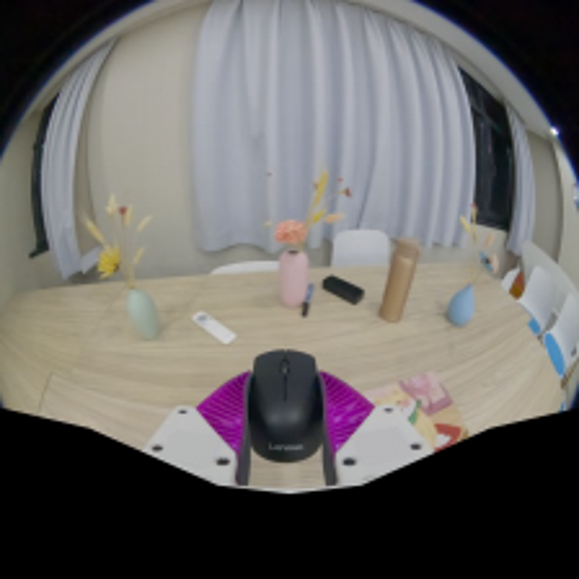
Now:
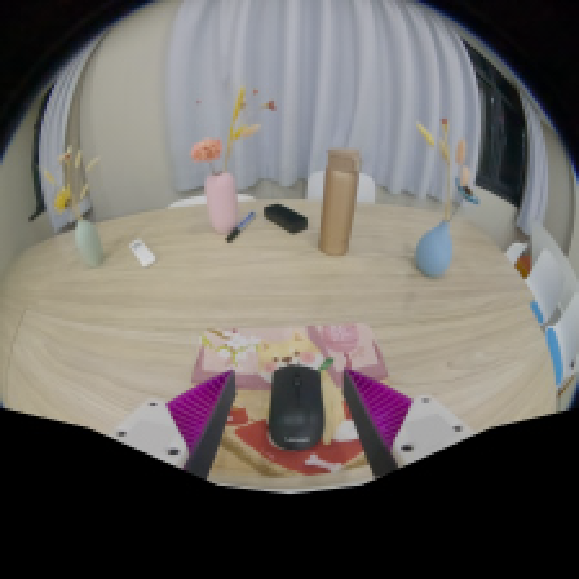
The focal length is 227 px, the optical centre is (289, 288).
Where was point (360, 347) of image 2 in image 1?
[433, 388]
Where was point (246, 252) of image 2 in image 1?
[324, 325]
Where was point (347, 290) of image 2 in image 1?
[412, 349]
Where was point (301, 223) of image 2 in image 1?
[359, 294]
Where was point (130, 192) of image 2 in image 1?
[150, 248]
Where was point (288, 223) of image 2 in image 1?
[349, 295]
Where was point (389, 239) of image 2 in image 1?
[423, 298]
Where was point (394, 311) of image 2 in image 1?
[444, 358]
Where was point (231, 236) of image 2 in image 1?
[304, 310]
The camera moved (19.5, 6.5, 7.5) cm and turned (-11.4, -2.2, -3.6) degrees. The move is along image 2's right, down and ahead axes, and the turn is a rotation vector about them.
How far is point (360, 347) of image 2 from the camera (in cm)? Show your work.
In image 1: (433, 388)
Lens distortion: too large to triangulate
Depth by eye ≈ 30.5 cm
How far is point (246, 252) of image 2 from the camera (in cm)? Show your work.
In image 1: (324, 325)
Lens distortion: small
Corrected for the turn = (324, 325) rotated by (11.4, 2.2, 3.6) degrees = (332, 282)
Disparity in x = 332 − 246 = 86 px
Pixels from centre = 332 − 289 = 43 px
Depth = (focal length × move right − pixels from centre × move ahead) / disparity = (227 × 19.5 − 43 × 7.5) / 86 = (4426.5 − 322.5) / 86 = 4104 / 86 = 47.7 cm
